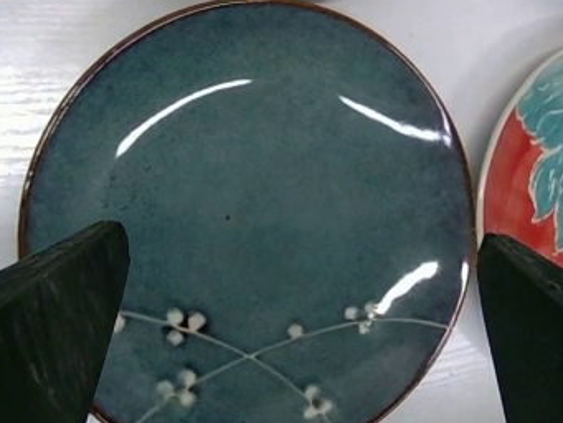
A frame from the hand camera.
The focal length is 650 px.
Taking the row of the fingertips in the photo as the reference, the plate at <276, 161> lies above it.
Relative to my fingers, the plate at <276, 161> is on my left.
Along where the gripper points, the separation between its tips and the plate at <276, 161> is 11.8 cm.
